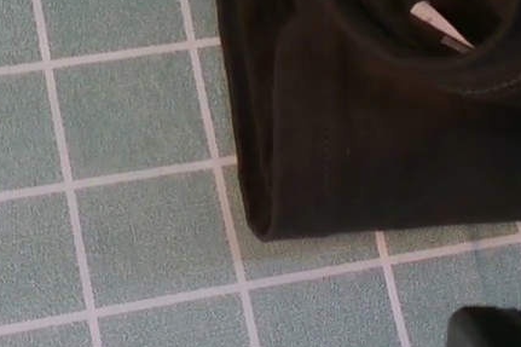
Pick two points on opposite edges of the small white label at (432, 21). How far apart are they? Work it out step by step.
Real size ≈ 2.2 cm
Endpoints: (414, 4), (465, 52)
Size in the image = sqrt((465 - 414)^2 + (52 - 4)^2) = 70 px
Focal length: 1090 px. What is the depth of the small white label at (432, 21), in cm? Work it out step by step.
Distance from the camera = focal length * real size / size in the image = 1090 * 2.2 / 70 = 34.3 cm
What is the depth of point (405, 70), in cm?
34.2
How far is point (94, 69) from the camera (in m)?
0.348
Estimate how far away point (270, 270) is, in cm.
34.2
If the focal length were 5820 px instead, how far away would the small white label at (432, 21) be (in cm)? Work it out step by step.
Distance from the camera = focal length * real size / size in the image = 5820 * 2.2 / 70 = 182.9 cm
